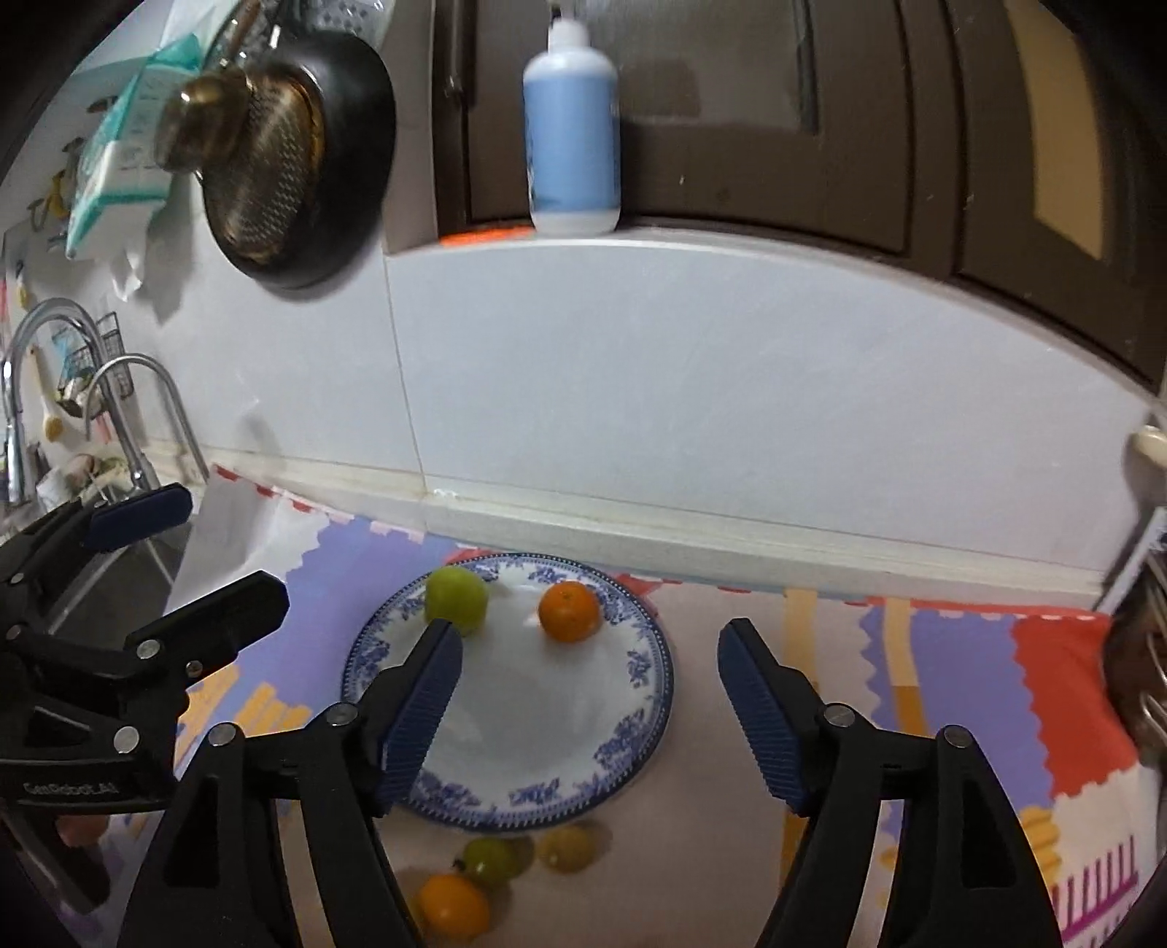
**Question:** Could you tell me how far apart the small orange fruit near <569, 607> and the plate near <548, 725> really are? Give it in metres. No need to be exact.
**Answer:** I get 0.08 m.

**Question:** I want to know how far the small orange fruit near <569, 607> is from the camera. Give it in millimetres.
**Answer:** It's roughly 289 mm from the lens.

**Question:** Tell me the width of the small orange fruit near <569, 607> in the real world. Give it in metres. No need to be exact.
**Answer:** Something like 0.04 m.

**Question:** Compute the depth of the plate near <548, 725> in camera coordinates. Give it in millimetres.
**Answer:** Close to 248 mm.

